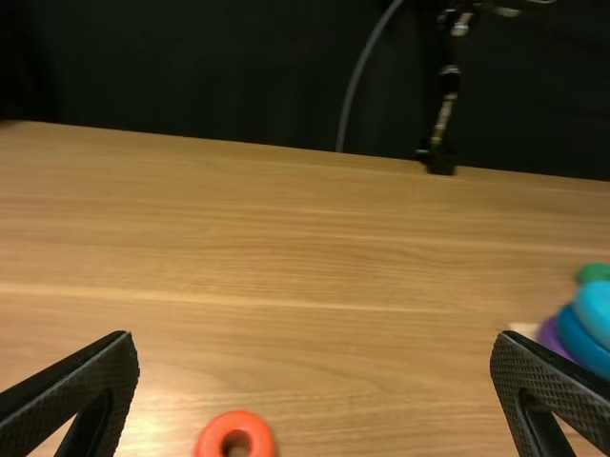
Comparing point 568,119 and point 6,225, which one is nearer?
point 6,225

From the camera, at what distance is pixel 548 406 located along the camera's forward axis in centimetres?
6.4

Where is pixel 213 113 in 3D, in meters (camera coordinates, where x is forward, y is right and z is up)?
(0.638, -0.163, 0.194)

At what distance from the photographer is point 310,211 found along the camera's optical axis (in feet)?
1.47

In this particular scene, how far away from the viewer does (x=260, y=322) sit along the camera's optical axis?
0.29 meters

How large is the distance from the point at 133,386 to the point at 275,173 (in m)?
0.46

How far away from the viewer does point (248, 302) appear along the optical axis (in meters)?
0.31

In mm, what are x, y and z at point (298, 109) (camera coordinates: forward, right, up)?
(639, -16, 202)

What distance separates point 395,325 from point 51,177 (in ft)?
1.37

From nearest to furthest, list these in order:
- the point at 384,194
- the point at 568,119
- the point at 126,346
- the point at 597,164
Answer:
the point at 126,346
the point at 384,194
the point at 568,119
the point at 597,164

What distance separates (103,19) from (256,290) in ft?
1.68

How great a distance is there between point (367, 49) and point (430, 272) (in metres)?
0.40

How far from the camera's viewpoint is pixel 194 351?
0.26m

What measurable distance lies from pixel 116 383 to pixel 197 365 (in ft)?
0.65

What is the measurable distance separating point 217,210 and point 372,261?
0.18m

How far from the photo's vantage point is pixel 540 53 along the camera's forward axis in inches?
25.26

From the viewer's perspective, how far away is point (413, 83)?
625mm

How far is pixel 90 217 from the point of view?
379 mm

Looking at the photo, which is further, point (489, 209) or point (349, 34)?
point (349, 34)

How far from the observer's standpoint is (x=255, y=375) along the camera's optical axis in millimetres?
254

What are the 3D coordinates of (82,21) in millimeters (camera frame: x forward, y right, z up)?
(557, -341, 311)

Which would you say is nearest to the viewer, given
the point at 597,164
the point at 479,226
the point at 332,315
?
the point at 332,315

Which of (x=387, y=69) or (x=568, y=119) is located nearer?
(x=387, y=69)
